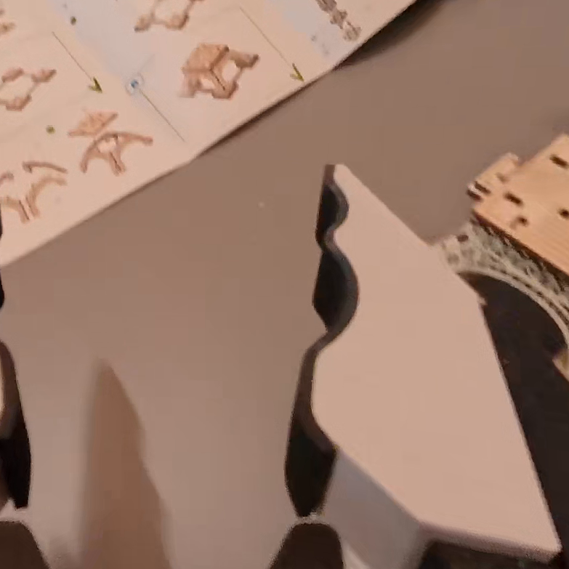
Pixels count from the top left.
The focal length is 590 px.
Q1. Could you figure out which of the point at (209, 431) and the point at (269, 10) is farther away?
Options: the point at (209, 431) | the point at (269, 10)
A1. the point at (269, 10)

Q2. What's the range from the camera to the point at (424, 476)?
Options: 2.1 centimeters | 3.9 centimeters | 7.4 centimeters
A2. 7.4 centimeters

Q3. which is nearer, the point at (119, 417) or the point at (287, 94)
Options: the point at (287, 94) | the point at (119, 417)
A3. the point at (119, 417)

